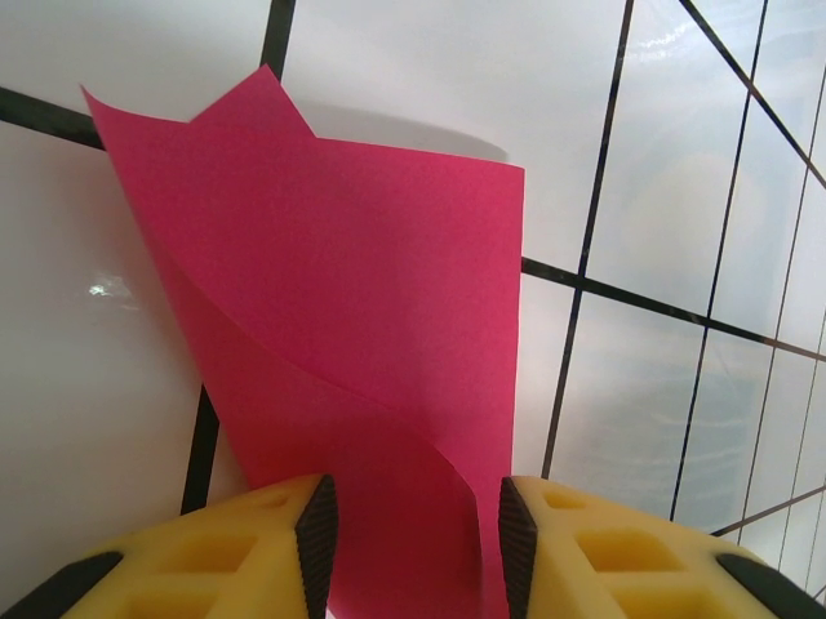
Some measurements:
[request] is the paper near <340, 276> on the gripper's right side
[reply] no
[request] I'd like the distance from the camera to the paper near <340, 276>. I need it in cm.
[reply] approximately 9.1 cm
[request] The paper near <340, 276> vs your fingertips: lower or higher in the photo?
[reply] higher
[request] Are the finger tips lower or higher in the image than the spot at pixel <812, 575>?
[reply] higher
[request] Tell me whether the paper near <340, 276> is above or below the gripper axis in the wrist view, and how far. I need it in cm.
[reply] 3.7 cm up
